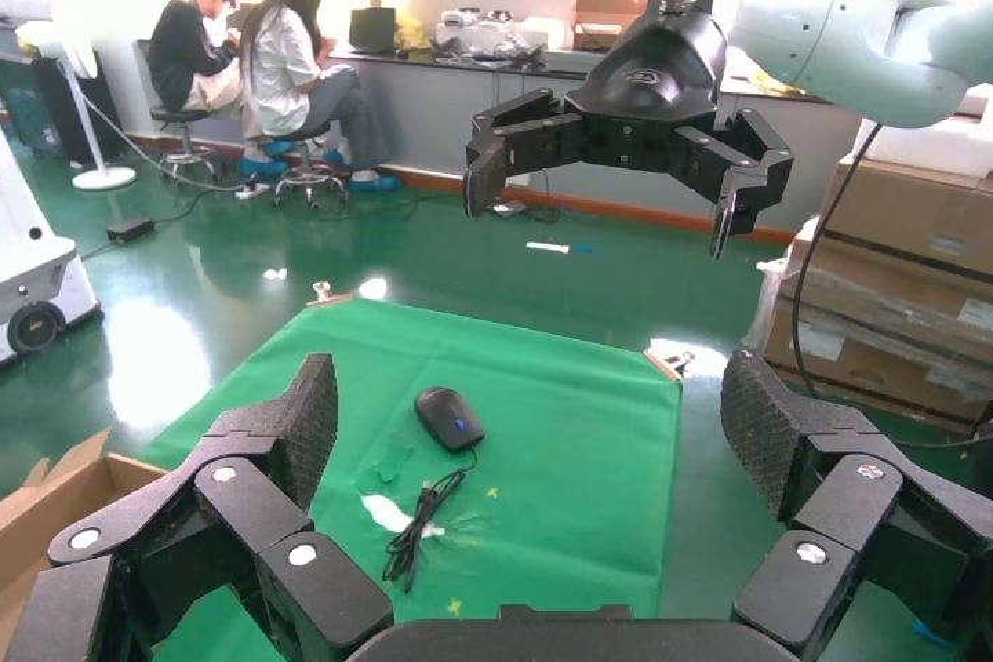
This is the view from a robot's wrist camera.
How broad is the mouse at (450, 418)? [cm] Around 6.3 cm across.
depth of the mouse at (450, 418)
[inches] 28.5 in or so.
